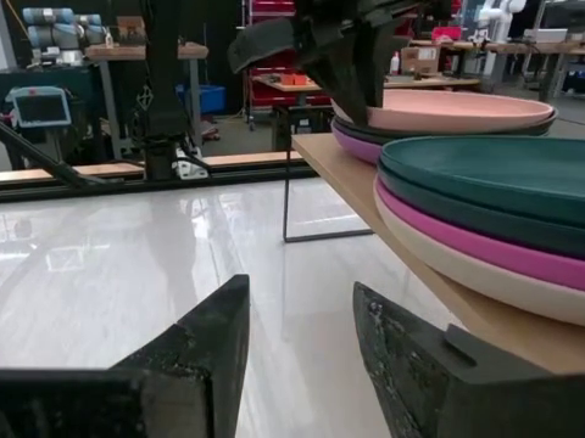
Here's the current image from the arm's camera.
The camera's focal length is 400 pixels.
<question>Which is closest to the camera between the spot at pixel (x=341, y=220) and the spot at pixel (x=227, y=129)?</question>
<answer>the spot at pixel (x=341, y=220)</answer>
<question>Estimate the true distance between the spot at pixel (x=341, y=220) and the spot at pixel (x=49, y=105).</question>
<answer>approximately 2336 millimetres</answer>
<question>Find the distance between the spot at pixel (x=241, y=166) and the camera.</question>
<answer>approximately 778 millimetres</answer>
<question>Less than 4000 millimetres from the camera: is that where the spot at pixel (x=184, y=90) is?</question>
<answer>yes</answer>
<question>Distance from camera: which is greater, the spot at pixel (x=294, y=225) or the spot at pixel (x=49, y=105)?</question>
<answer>the spot at pixel (x=49, y=105)</answer>
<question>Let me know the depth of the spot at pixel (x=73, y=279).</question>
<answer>approximately 437 millimetres</answer>
